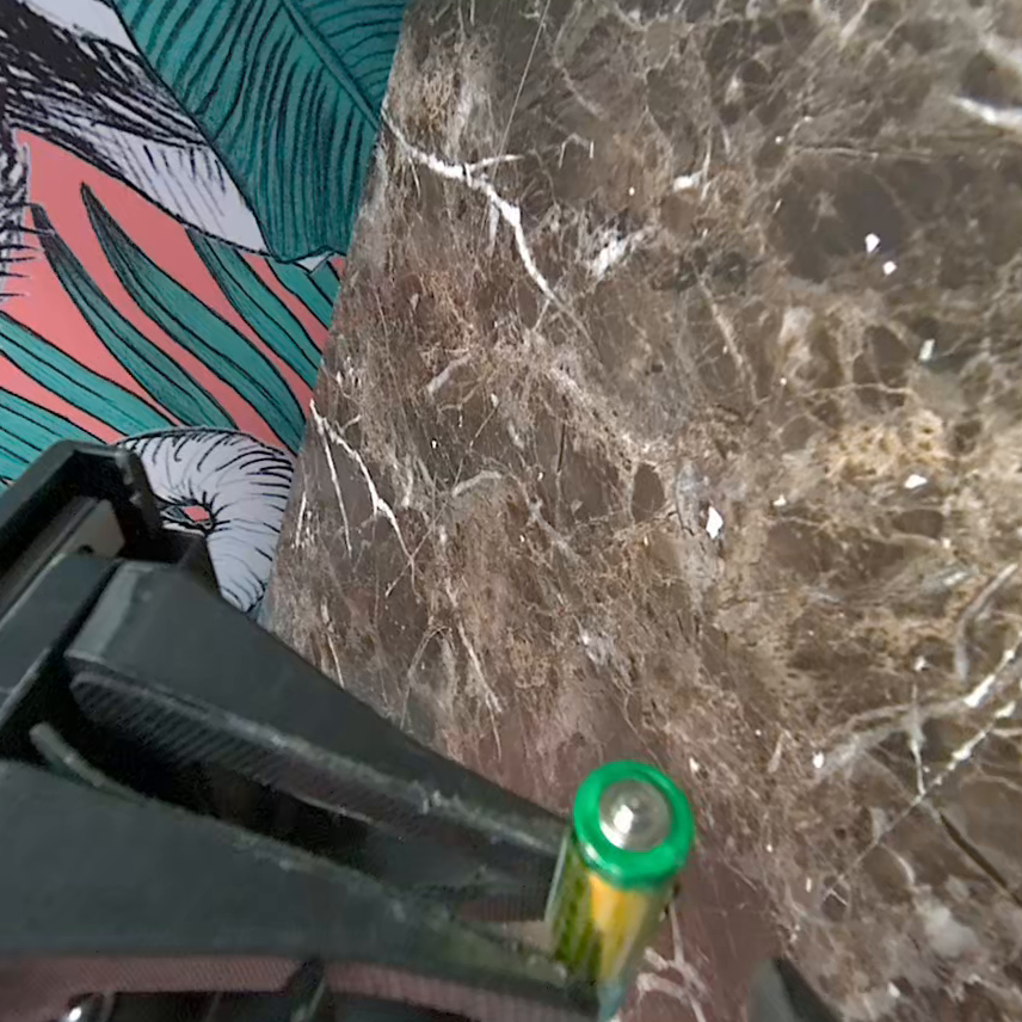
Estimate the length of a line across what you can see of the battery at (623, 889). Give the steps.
Real size ≈ 1.3 cm
Endpoints: (560, 864), (666, 906)
Size in the image = √((666 - 560)² + (906 - 864)²) = 114 px
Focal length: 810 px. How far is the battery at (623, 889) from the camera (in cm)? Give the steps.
Distance = focal length × real size / size in the image = 810 × 1.3 / 114 = 9.2 cm
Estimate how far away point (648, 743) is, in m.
0.259
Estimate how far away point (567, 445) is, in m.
0.294
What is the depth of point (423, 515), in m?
0.394
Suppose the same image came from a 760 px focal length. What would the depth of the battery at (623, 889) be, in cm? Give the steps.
Distance = focal length × real size / size in the image = 760 × 1.3 / 114 = 8.7 cm
